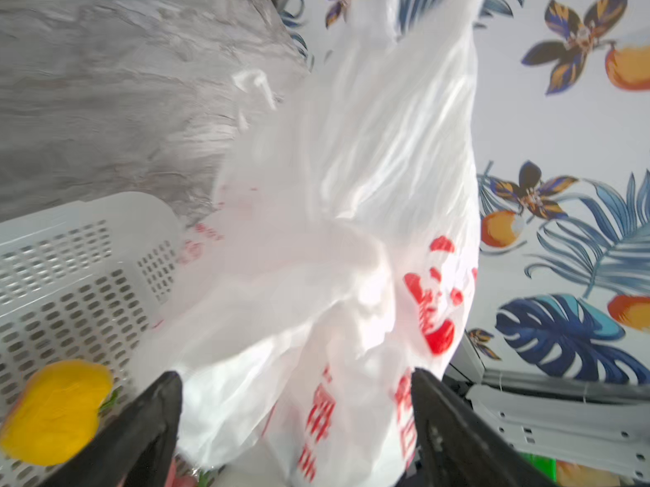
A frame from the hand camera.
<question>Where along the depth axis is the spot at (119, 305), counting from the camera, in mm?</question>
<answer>Roughly 294 mm</answer>
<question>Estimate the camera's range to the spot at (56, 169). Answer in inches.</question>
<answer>Roughly 10.9 in</answer>
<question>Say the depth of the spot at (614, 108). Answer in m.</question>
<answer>Roughly 0.438 m</answer>
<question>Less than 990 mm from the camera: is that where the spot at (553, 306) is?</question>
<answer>Yes</answer>
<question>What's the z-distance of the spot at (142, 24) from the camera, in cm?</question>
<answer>Roughly 37.0 cm</answer>
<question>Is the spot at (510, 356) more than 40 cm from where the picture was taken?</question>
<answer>Yes</answer>
